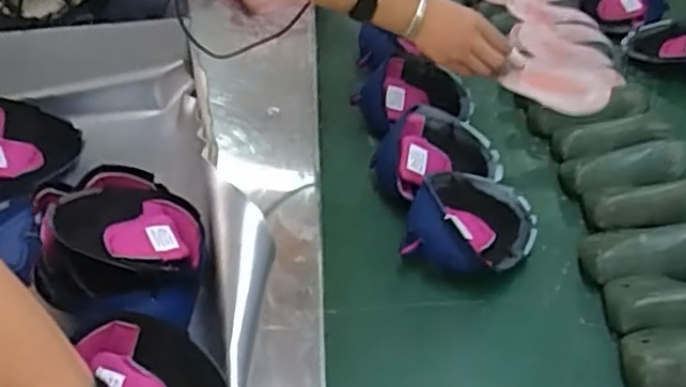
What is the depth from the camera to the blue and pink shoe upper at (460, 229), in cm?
79.8
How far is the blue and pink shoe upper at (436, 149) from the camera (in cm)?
88.7
